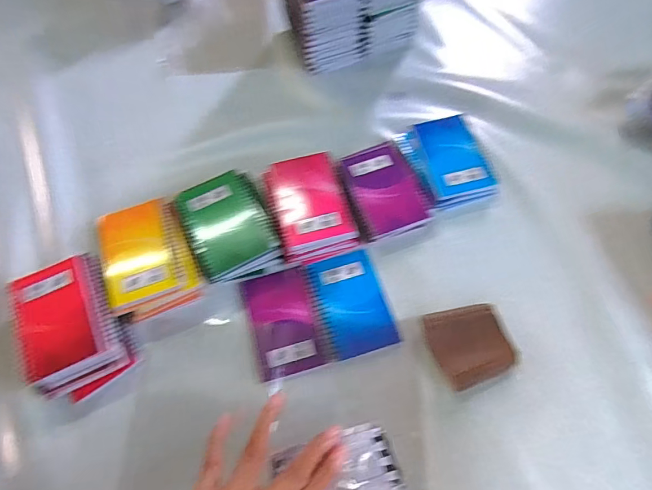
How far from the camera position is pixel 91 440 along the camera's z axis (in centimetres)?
47.0

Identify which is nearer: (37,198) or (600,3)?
(37,198)

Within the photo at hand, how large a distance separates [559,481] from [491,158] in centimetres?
41.2

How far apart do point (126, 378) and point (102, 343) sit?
0.181 feet

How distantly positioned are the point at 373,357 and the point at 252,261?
0.19 meters

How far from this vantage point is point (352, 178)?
596 millimetres

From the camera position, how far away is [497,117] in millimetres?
658

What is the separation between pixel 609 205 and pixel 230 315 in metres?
0.52

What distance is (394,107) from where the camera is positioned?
67.9 centimetres

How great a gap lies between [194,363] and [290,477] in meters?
0.24

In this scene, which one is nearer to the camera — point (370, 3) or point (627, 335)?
point (627, 335)

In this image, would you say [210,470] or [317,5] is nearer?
[210,470]

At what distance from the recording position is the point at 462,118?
2.108 ft

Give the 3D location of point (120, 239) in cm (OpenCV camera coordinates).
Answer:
(-25.8, -0.7, 54.0)

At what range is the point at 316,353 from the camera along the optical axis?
1.682ft

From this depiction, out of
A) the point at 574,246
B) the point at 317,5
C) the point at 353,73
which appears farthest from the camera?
the point at 353,73

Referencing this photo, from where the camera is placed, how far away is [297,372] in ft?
1.64

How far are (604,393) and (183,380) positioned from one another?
1.580 ft

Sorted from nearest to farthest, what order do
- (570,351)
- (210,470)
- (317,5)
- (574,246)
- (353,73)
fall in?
(210,470), (570,351), (574,246), (317,5), (353,73)

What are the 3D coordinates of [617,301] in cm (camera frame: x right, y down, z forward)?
(35.6, 6.9, 52.7)

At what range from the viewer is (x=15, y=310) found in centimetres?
47.9

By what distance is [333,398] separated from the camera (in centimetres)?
48.8

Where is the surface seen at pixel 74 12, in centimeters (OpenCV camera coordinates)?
(-44.6, -41.3, 76.5)
